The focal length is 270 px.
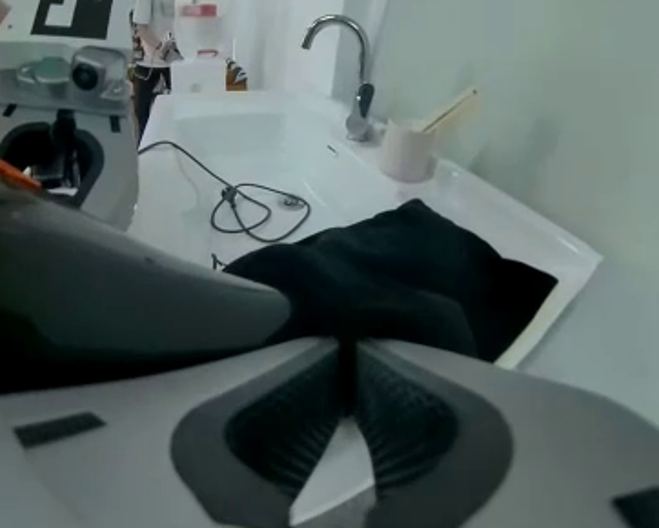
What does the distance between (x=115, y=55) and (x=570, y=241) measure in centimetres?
52.3

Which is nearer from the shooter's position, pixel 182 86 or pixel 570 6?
pixel 570 6

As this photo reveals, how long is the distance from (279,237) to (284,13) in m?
1.10

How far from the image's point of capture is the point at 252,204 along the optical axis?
0.58m

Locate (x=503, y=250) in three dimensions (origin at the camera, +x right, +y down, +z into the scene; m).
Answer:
(0.246, -0.011, 0.352)

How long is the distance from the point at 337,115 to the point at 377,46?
0.855 ft

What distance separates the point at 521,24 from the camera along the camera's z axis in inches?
11.79

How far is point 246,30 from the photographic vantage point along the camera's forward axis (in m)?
1.41

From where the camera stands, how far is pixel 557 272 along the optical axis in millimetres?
297

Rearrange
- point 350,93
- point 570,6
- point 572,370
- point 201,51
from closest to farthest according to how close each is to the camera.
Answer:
point 570,6 < point 572,370 < point 350,93 < point 201,51

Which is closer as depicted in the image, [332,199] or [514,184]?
[514,184]

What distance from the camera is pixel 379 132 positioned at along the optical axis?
1.792 ft

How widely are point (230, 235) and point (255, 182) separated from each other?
0.21 metres

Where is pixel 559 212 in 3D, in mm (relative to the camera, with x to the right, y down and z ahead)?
(394, -70, 379)

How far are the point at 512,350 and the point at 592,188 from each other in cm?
31.3

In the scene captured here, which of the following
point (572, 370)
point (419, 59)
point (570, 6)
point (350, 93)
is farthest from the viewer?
point (350, 93)

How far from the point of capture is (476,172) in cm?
50.2

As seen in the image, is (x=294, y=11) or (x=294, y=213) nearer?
(x=294, y=213)

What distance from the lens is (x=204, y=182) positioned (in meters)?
0.58

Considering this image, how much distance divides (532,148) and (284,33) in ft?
3.71

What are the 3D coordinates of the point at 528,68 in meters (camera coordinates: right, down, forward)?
(0.351, -0.322, 0.328)

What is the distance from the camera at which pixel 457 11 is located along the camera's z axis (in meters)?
0.39

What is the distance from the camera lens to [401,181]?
43.9 cm
